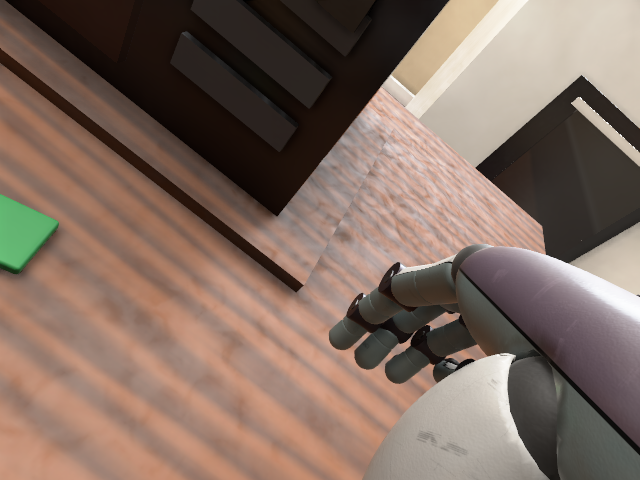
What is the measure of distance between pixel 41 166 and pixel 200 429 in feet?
0.92

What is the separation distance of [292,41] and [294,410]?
0.34m

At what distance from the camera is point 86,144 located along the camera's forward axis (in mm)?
442

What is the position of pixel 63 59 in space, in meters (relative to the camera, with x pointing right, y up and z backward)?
(-0.281, 0.198, -0.468)

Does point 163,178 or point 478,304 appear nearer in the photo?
point 478,304

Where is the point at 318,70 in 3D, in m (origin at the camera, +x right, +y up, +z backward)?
(-0.001, 0.153, -0.385)

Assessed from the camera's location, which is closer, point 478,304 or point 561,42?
point 478,304

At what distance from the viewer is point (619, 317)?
72 mm

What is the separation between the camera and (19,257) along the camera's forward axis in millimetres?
333

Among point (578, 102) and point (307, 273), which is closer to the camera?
point (307, 273)

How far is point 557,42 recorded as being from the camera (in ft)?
4.57

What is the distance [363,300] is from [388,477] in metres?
0.12

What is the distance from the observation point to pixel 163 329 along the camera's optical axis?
0.37 m

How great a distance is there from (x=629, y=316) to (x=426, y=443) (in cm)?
4.1

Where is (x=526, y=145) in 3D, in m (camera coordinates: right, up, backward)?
(0.771, 0.353, -1.596)

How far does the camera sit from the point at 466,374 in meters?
0.08

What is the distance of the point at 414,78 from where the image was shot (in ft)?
10.04

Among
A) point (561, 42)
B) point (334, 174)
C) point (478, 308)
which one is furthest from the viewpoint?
point (561, 42)

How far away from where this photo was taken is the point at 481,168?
1.70m

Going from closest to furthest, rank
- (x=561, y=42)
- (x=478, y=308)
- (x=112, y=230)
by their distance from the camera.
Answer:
1. (x=478, y=308)
2. (x=112, y=230)
3. (x=561, y=42)

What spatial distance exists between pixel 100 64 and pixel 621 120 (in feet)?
5.29

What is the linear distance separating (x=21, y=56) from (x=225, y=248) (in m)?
0.28

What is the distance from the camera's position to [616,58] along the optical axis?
1.36 m
